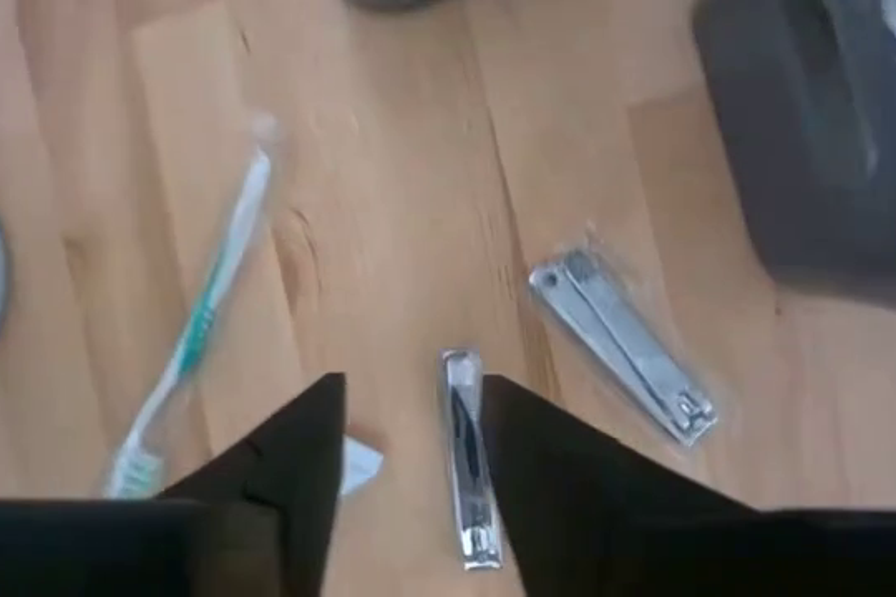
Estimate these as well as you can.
To stop the silvery nail clipper at 463,461 from being pushed sideways into the white-green toothbrush at 203,324, which side of the silvery nail clipper at 463,461 should a stopper go on, right or left, as the camera sees it?
Answer:
left
To drag the white-green toothbrush at 203,324 away from the silvery nail clipper at 463,461, should I pull it rightward in the picture?
Answer:
no
